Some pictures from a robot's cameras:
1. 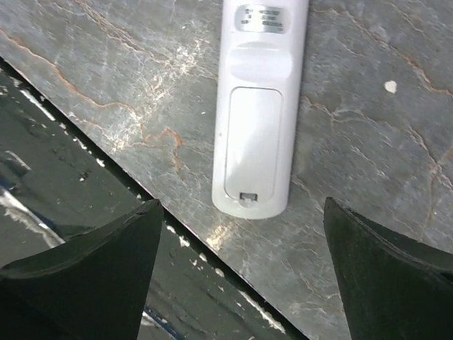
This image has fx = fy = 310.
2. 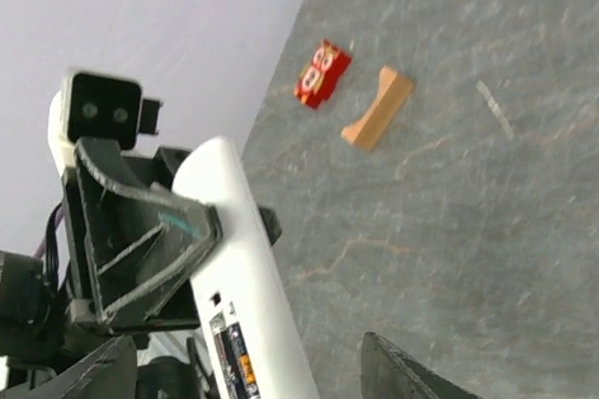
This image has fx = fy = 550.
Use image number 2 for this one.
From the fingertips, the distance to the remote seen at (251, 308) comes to 0.055 m.
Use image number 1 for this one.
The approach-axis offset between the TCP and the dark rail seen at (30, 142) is 0.057 m.
